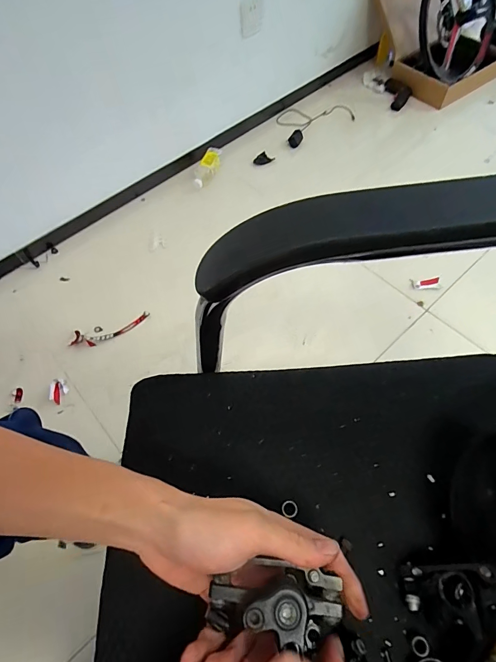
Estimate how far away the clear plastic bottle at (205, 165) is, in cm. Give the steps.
Endpoints: (220, 149), (196, 186)
True size ≈ 14.8 cm
Size in the image = √((220 - 196)² + (186 - 149)²) = 44 px
Focal length ≈ 360 px
Depth = focal length × true size / size in the image = 360 × 14.8 / 44 = 121.1 cm
